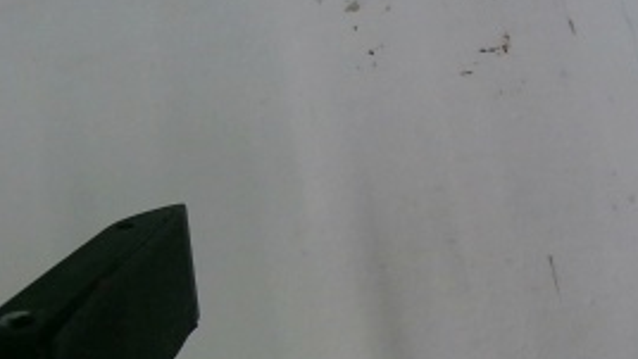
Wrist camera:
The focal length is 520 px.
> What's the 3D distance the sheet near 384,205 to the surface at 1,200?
15.6 cm.
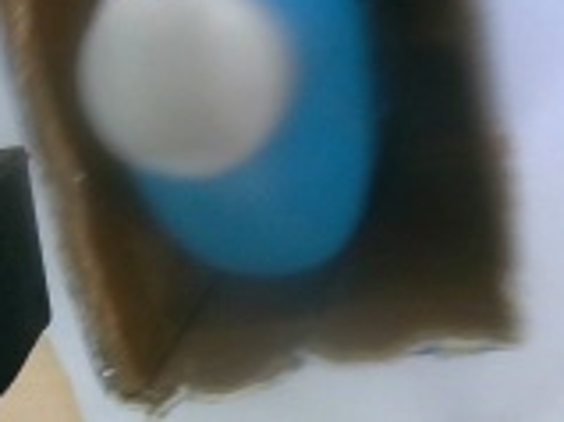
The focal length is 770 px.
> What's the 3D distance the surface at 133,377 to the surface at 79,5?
8.9 cm.
